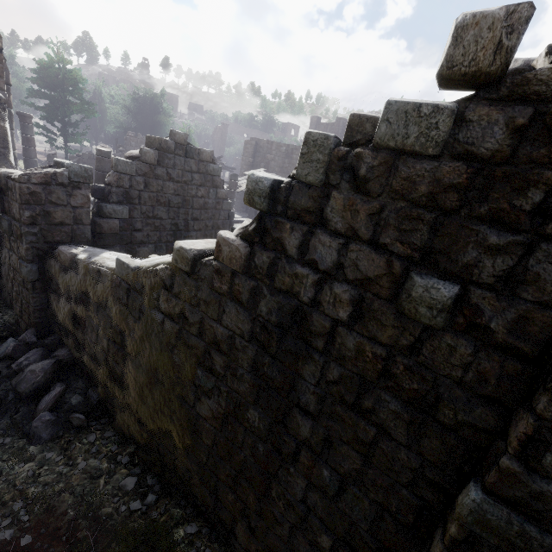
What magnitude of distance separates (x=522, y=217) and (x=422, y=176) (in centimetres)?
71

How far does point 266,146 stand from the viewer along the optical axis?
25109 mm

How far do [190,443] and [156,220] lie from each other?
6.83m

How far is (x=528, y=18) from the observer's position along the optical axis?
1670 mm

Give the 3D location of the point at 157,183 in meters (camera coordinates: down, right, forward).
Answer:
(-2.86, -3.66, 8.52)

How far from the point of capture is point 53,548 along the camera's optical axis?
13.1 ft

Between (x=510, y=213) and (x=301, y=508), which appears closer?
(x=510, y=213)

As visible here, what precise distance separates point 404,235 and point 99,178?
11.2m

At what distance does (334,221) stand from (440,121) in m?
1.08

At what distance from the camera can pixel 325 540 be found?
3346mm

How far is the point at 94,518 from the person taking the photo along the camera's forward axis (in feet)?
14.4

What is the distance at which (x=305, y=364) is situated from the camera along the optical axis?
3.08 m

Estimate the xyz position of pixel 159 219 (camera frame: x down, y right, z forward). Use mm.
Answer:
(-1845, -3818, 9016)

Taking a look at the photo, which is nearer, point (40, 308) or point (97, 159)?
point (40, 308)

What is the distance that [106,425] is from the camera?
229 inches

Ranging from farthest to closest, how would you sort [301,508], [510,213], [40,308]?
1. [40,308]
2. [301,508]
3. [510,213]

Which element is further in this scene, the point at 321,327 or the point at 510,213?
the point at 321,327

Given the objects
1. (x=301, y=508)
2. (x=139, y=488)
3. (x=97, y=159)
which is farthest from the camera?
(x=97, y=159)

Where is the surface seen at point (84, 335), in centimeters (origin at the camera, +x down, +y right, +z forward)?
(133, -425, 612)

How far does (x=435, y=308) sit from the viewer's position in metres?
2.19

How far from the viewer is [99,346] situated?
5758mm

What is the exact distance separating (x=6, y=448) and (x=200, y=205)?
8045mm

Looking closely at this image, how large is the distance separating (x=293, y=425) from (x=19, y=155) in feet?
152
